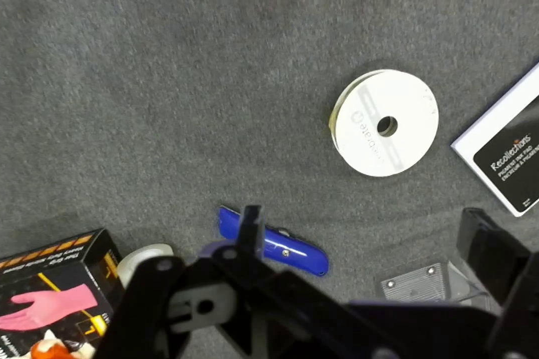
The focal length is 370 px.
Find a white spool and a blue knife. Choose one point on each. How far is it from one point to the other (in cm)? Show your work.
White spool: at (387, 95), depth ≈ 34.0 cm
Blue knife: at (289, 251), depth ≈ 39.8 cm
Gap across the image ≈ 18.1 cm
Depth gap = 39.8 - 34.0 = 5.8 cm
Distance = √(gap across the image² + depth gap²) = √(18.1² + 5.8²) = 19.0 cm
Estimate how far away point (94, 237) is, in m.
0.360
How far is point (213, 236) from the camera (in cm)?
39.8
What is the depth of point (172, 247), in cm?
39.8
